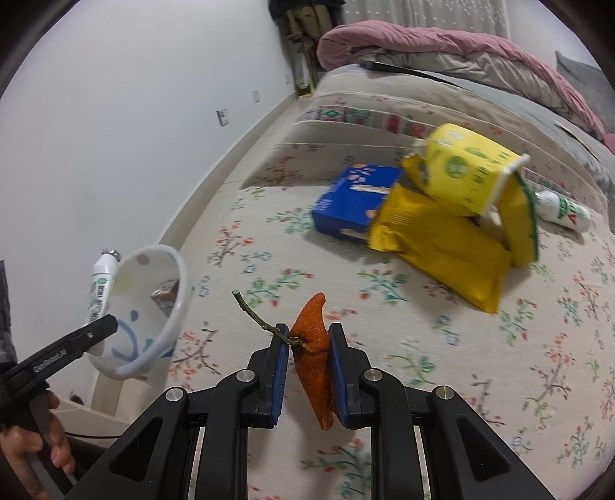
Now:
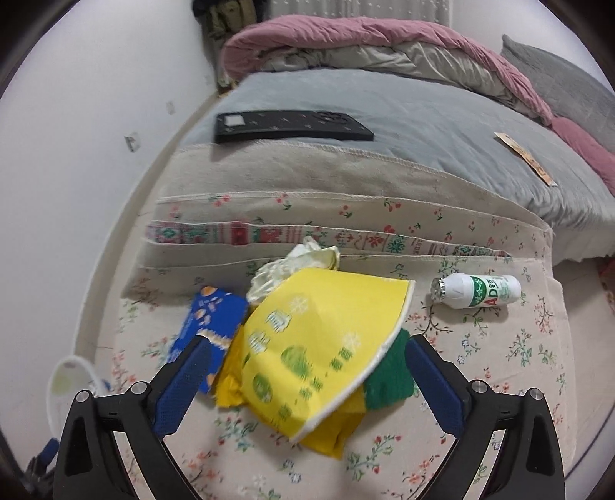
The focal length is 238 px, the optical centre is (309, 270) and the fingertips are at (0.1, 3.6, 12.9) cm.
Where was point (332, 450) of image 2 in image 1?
[489, 297]
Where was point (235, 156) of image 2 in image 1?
[386, 78]
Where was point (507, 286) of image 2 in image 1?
[581, 208]
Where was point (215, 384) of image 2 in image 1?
[371, 227]
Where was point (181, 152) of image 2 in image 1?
[336, 74]
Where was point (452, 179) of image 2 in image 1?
[530, 125]
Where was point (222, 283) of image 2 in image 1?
[370, 165]
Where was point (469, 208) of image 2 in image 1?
[544, 150]
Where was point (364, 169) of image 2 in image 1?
[476, 103]
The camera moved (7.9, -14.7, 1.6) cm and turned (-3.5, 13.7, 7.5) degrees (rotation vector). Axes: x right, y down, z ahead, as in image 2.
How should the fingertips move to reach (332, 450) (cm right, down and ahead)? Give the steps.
Same point in image 1: (489, 297)
Lens distortion: too large to triangulate
Depth ≈ 14.7 cm
Right of the camera ≈ 1.8 cm
Down from the camera ≈ 14.1 cm
Offset = (right, down, depth) - fingertips = (1.8, 14.1, 14.7) - (0.1, 3.6, 12.9) = (1.7, 10.5, 1.8) cm
Between the fingers? no
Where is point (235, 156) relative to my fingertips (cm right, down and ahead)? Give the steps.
Same point in image 1: (386, 78)
Lens distortion: too large to triangulate
Depth ≈ 18.3 cm
Right of the camera ≈ -6.5 cm
Down from the camera ≈ -9.9 cm
Offset = (right, down, depth) - fingertips = (-6.5, -9.9, 18.3) - (0.1, 3.6, 12.9) = (-6.6, -13.5, 5.4) cm
Between the fingers? no
